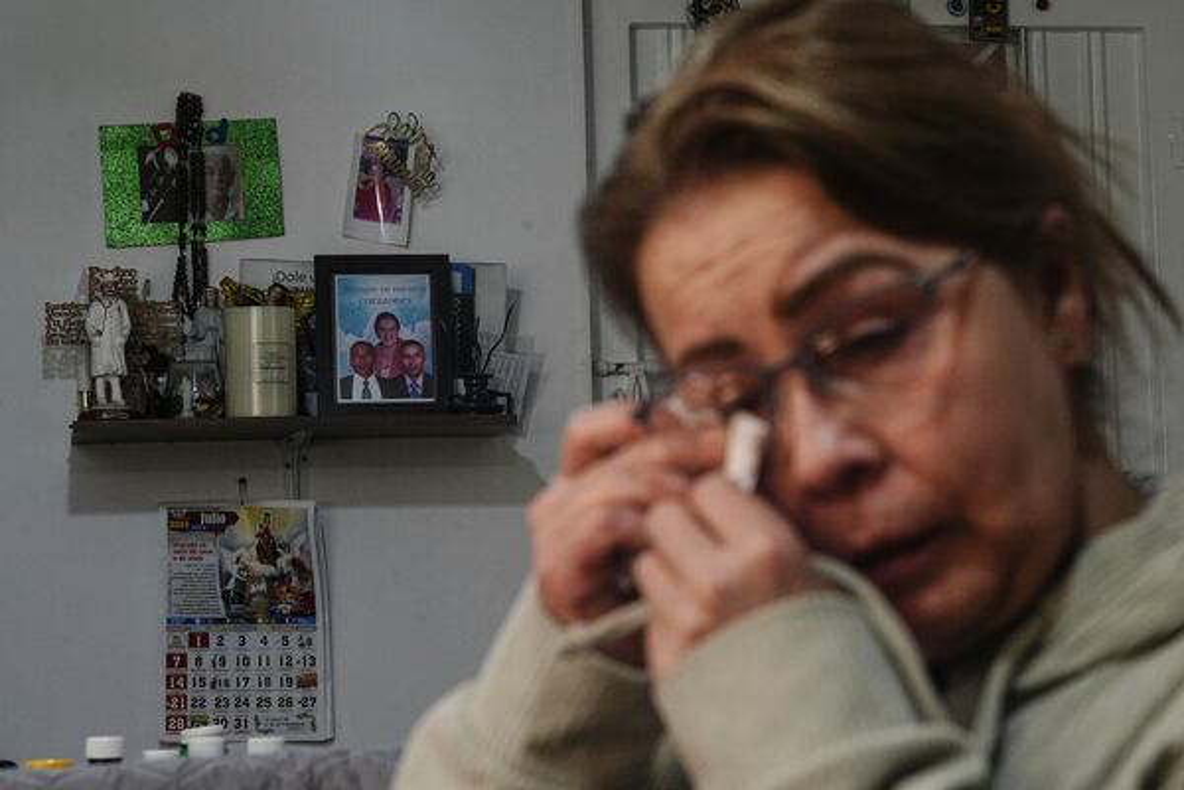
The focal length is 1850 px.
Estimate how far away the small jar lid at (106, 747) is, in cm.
279.3
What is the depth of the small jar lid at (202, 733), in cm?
315.3
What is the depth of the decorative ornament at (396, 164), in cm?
375.6
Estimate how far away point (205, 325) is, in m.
3.652
